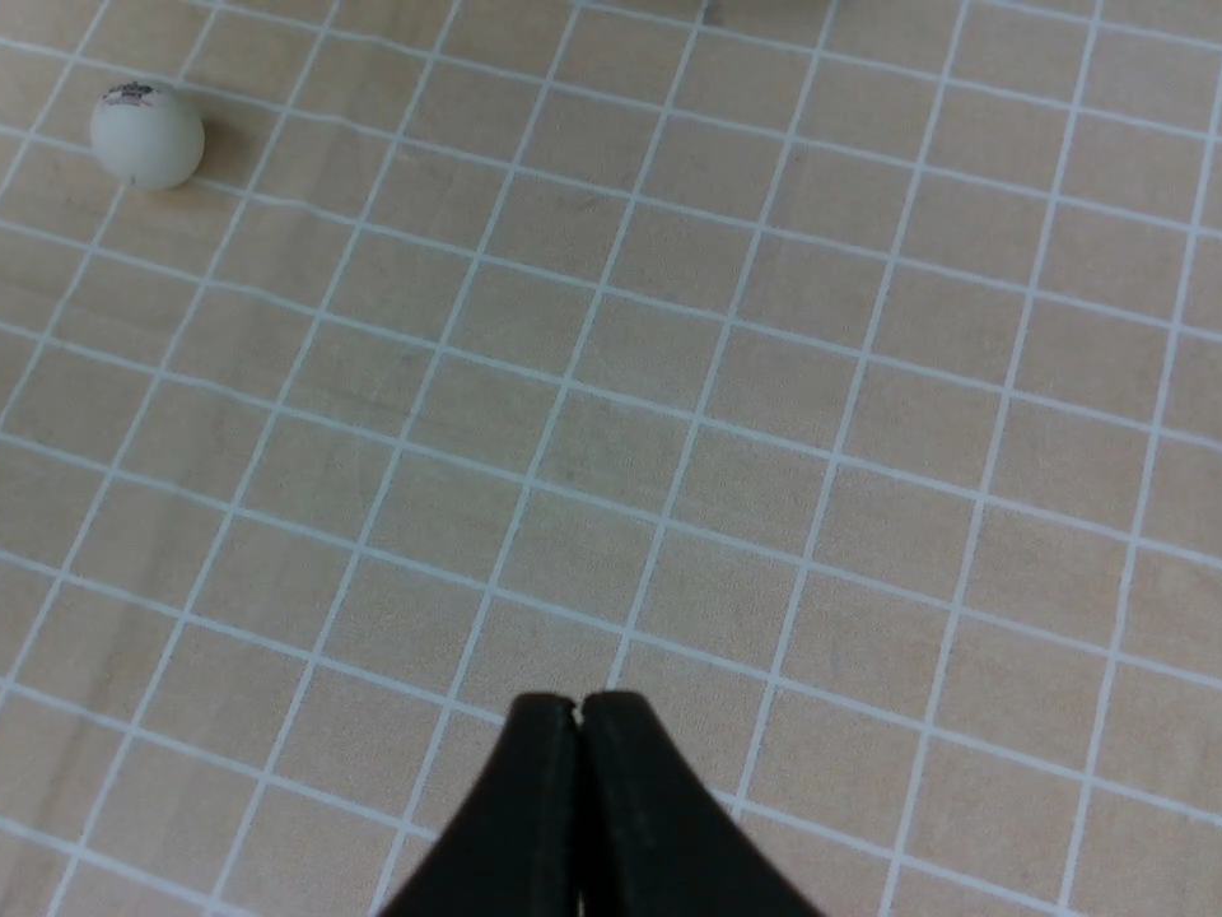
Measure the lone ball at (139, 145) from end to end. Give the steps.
Real size ≈ 3.8 cm
Edges: (118, 178), (176, 91)
Size in pixels = √((176 - 118)² + (178 - 91)²) = 105 px
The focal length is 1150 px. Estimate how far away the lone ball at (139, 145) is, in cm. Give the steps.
Distance from the camera = focal length · real size / size in pixels = 1150 · 3.8 / 105 = 41.6 cm
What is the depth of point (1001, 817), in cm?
34.9
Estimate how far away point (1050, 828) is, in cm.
34.6
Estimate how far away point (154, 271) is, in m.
0.437
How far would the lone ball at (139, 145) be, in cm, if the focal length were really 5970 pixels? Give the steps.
Distance from the camera = focal length · real size / size in pixels = 5970 · 3.8 / 105 = 216.1 cm
